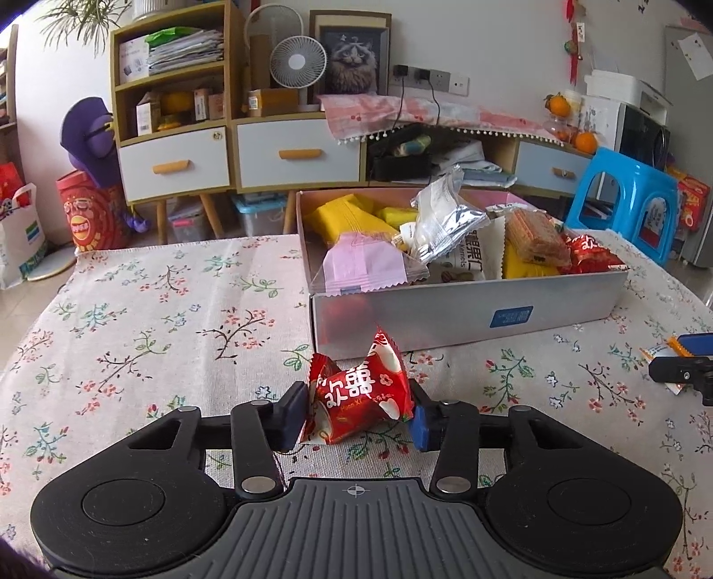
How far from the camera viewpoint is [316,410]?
132 mm

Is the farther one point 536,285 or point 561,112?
point 561,112

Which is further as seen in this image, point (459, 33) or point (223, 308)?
point (459, 33)

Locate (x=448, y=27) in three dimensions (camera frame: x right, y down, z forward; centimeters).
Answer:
(34.4, -106.4, 89.7)

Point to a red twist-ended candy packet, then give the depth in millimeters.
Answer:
[363,392], 128 millimeters

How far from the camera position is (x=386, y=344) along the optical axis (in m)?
0.138

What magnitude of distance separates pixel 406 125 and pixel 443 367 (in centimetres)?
90.9

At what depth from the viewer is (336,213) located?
27.0 cm

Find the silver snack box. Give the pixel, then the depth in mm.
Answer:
[446,319], 187 mm

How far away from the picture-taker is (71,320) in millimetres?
211

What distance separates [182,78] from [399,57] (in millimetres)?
766

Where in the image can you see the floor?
[53, 280]

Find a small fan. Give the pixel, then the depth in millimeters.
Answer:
(297, 58), 803 millimeters

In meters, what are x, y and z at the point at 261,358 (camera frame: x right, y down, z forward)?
(-0.058, 0.031, 0.194)

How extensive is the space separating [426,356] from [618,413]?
0.133 metres

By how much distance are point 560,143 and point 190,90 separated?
4.326 feet

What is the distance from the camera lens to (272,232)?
1.070m

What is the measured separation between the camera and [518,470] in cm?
6.0

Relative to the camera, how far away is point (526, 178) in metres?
1.026

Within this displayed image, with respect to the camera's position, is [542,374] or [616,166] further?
[616,166]

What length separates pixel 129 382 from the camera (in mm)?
169
